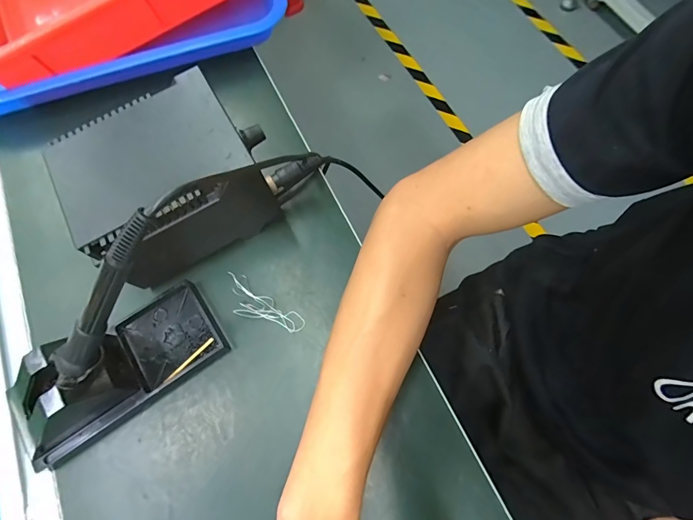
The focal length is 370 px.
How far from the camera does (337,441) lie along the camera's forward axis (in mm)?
249

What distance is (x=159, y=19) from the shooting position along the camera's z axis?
38.4 cm

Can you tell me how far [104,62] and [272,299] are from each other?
1.050 ft

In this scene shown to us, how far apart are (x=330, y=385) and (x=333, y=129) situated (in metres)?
1.144

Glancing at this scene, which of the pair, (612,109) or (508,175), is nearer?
(612,109)

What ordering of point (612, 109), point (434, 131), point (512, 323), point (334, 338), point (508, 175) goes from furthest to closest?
point (434, 131)
point (512, 323)
point (334, 338)
point (508, 175)
point (612, 109)

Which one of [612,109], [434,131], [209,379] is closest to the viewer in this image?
[612,109]

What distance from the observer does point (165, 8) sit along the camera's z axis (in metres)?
0.378

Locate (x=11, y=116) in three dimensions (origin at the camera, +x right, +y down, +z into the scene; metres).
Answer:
(-0.371, -0.159, 0.407)

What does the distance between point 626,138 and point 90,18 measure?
1.528ft

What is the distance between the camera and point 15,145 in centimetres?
40.1

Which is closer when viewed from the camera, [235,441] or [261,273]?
[235,441]

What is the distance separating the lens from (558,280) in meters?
0.416

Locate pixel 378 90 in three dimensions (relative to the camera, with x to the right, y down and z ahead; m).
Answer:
(0.112, -0.597, 1.294)

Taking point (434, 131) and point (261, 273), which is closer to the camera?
point (261, 273)

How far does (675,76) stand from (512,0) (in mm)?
1659

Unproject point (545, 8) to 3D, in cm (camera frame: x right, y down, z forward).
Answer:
(76.4, -97.0, 141.4)

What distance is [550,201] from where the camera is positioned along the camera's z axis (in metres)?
0.226

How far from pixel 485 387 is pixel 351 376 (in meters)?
0.272

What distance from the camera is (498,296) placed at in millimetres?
452

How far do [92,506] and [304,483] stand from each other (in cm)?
16.8

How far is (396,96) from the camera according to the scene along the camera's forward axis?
4.195ft

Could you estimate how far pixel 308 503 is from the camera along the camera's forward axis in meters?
0.237
